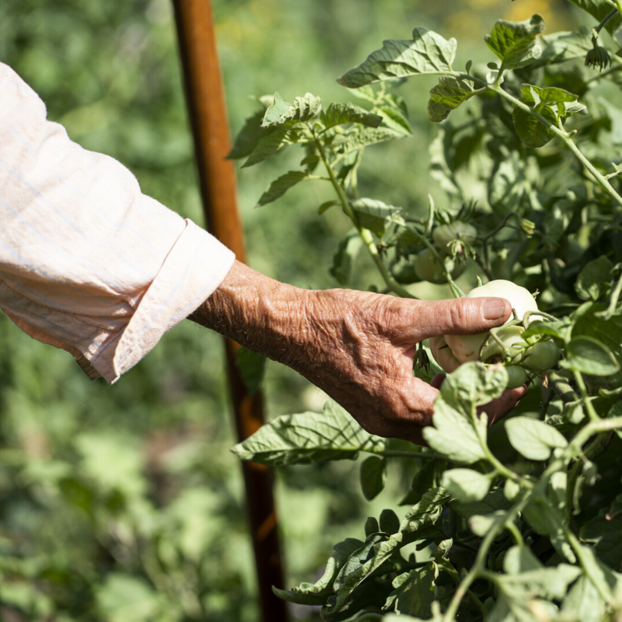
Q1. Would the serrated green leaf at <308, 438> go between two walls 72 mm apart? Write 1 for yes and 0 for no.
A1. 1

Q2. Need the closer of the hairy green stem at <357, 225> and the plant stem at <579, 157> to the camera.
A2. The plant stem

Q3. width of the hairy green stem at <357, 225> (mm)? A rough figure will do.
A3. 5 mm

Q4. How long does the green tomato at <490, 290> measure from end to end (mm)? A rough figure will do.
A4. 59 mm

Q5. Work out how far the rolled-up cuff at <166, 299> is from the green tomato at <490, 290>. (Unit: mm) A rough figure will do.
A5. 225 mm

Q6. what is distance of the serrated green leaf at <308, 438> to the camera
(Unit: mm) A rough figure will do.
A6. 648 mm

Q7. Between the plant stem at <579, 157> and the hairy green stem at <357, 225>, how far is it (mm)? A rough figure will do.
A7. 189 mm

